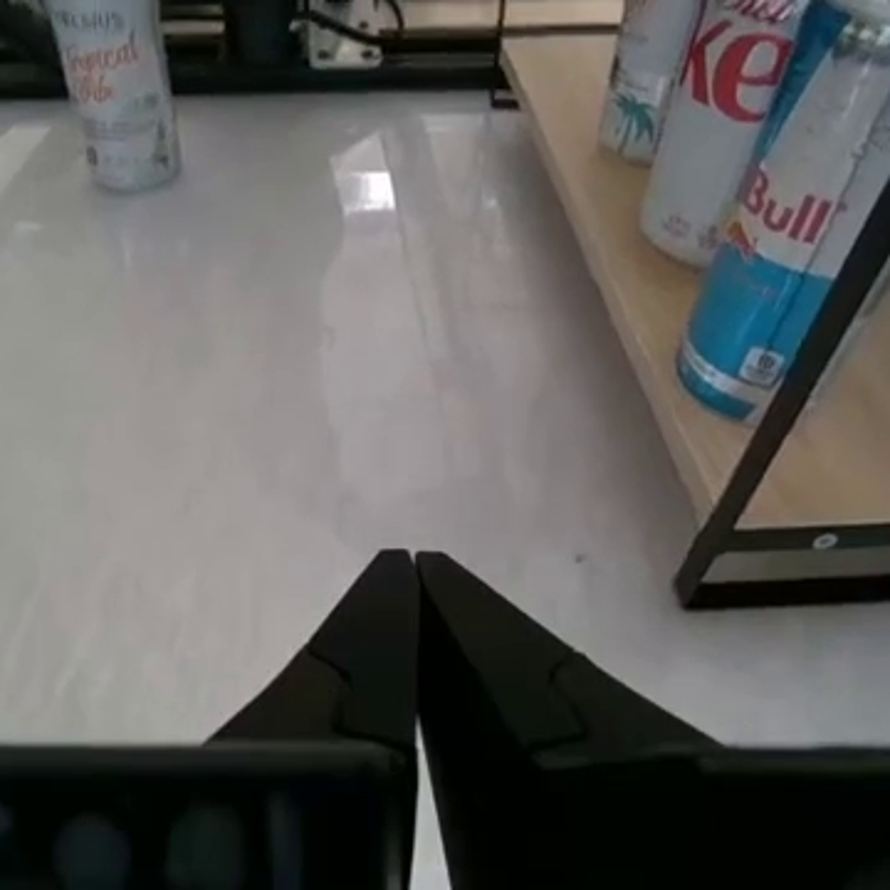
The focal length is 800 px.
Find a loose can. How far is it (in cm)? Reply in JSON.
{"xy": [105, 92], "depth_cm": 43.2}
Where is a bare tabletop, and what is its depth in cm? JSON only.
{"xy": [85, 446], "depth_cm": 34.1}
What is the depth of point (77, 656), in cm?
27.4
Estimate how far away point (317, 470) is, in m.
0.330
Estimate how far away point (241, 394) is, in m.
0.362
